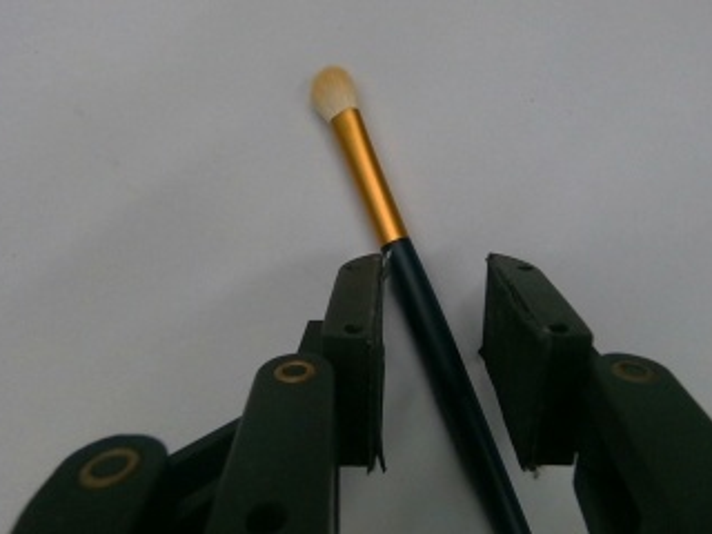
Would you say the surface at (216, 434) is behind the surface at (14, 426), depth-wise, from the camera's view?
no
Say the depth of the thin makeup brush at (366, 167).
118 mm
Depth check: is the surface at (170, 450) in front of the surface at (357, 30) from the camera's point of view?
yes
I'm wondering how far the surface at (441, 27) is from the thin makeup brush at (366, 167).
50 mm
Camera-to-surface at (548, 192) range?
120 mm
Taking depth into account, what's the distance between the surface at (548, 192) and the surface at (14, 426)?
137 mm
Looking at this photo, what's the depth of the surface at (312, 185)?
123 mm
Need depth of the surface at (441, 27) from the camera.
133 mm
